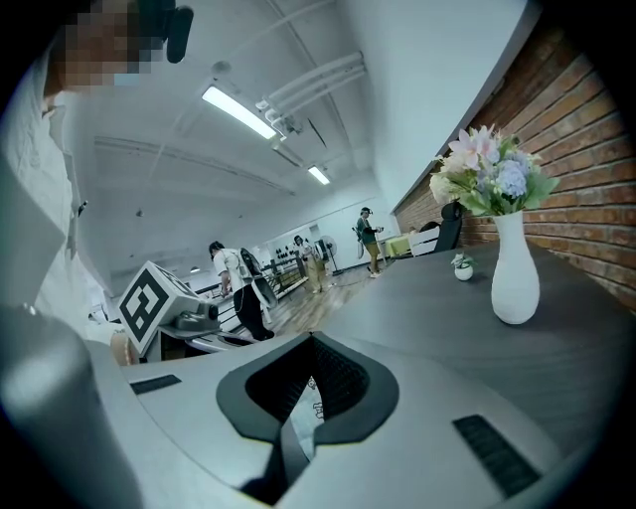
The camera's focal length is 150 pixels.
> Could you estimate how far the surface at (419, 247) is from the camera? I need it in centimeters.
about 144.8 cm
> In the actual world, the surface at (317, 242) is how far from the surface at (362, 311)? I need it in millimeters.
about 4908 mm
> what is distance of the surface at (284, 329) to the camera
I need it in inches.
about 85.5 in
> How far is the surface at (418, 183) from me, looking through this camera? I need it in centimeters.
about 156.1 cm
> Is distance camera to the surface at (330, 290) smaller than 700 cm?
yes
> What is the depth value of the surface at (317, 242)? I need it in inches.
about 209.7 in
